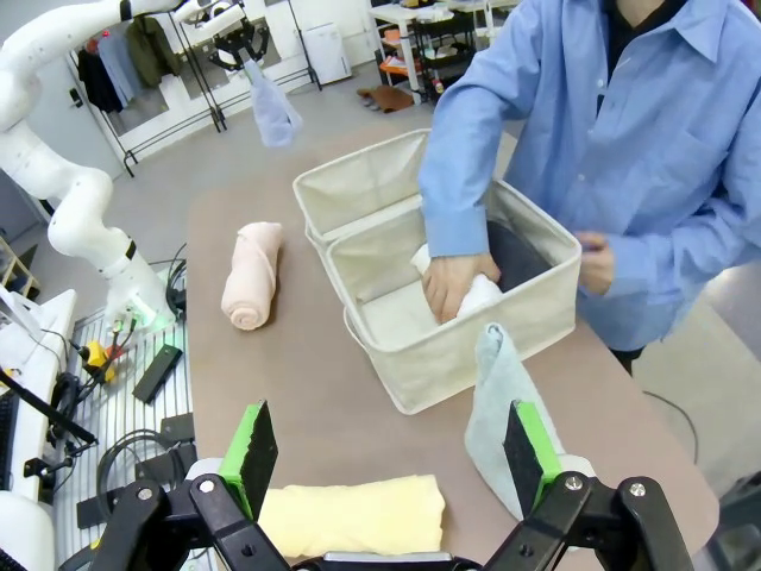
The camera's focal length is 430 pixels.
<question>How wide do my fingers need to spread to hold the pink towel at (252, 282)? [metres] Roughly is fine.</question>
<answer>Approximately 0.08 m.</answer>
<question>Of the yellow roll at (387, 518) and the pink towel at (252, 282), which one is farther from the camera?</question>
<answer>The pink towel lies farther out.</answer>
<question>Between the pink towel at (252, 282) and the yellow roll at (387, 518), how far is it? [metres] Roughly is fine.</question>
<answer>approx 0.43 m</answer>
